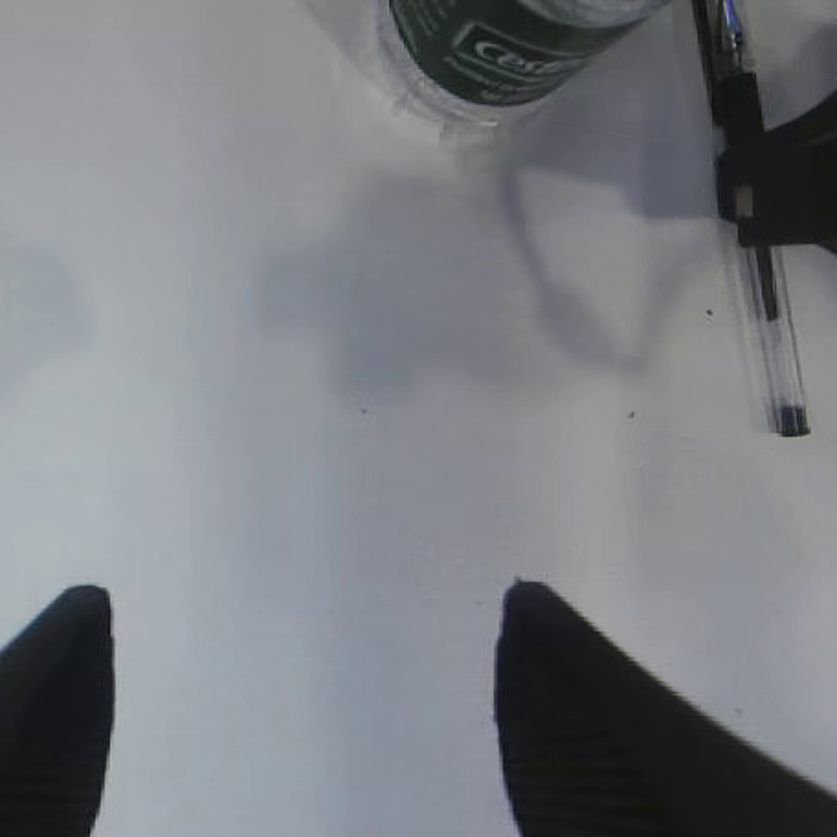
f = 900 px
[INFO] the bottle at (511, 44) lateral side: right
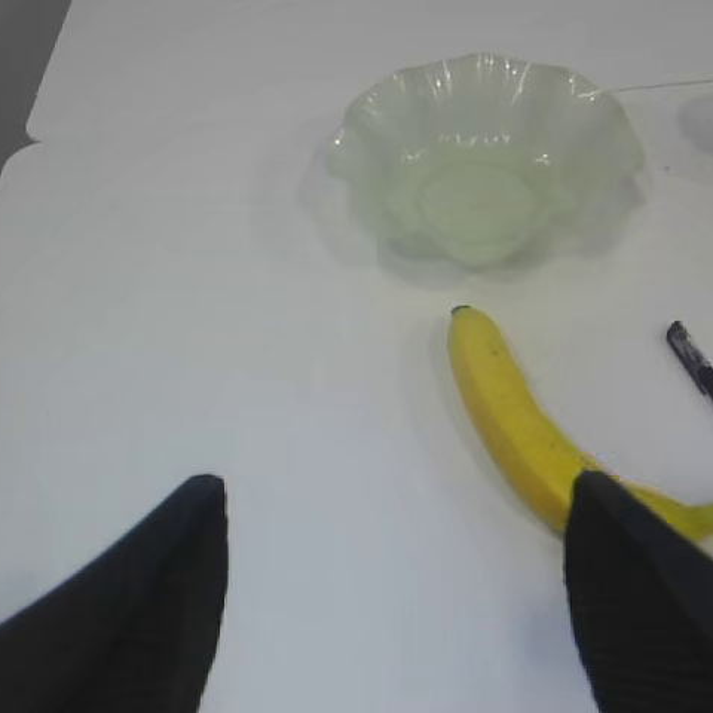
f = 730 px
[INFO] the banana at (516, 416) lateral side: right
